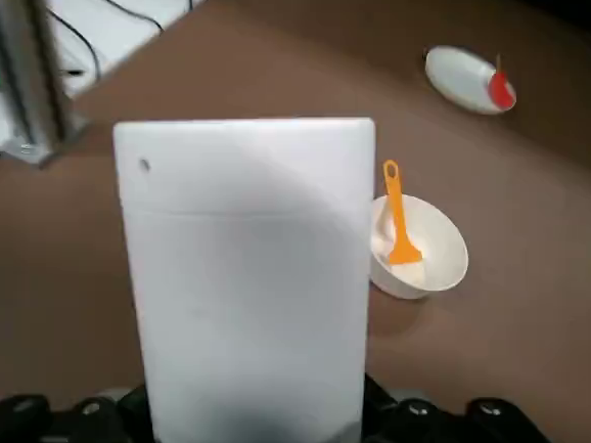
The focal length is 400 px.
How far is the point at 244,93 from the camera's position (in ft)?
1.814

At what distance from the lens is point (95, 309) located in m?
0.326

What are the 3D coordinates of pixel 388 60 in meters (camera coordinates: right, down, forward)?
(0.168, -0.292, 0.726)

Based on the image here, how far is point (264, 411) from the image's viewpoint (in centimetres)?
8.2

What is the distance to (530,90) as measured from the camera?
0.824 metres

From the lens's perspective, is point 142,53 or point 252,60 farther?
point 252,60

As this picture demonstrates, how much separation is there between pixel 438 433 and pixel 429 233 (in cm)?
37.4

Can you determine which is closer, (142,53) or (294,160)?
(294,160)

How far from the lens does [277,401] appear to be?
8.2cm

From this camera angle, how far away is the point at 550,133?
735 millimetres

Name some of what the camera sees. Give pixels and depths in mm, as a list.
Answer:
- oil pot (245,285): 74 mm

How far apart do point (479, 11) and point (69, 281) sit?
1123 millimetres

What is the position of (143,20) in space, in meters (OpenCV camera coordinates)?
(-0.226, -0.298, 0.592)

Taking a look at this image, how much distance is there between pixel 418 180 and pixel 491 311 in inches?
7.65

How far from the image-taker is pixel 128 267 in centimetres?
35.6

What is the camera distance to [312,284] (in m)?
0.077

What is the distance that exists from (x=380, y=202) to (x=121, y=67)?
0.374 metres

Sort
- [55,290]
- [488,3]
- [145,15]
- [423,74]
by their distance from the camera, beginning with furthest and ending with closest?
[488,3] > [423,74] > [145,15] > [55,290]
